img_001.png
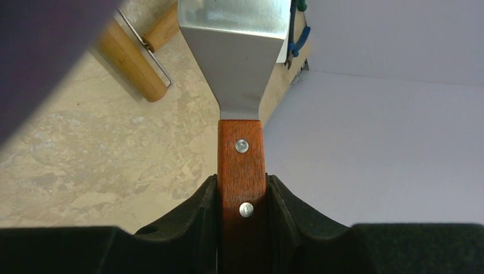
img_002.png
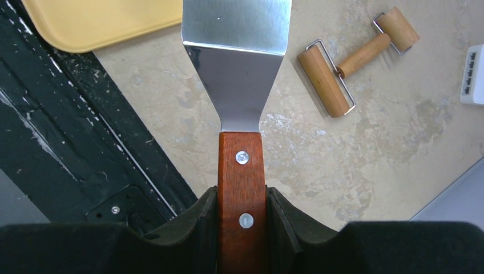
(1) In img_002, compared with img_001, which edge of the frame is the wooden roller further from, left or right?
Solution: left
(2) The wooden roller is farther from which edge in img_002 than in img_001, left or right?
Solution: left
